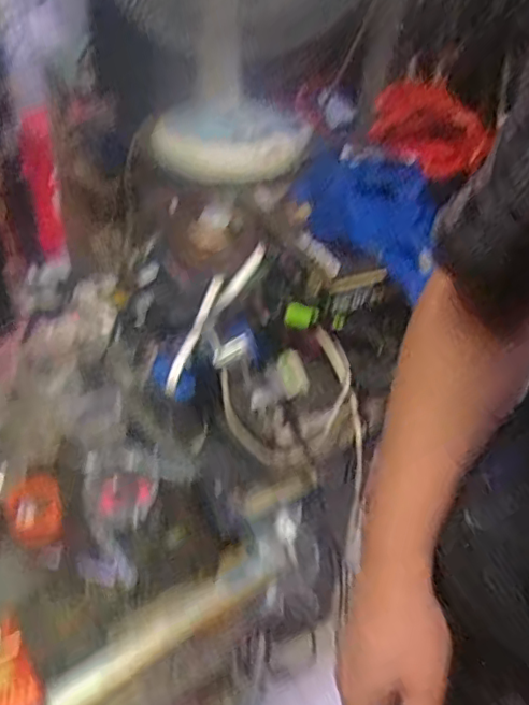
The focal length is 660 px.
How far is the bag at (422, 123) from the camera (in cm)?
97.1
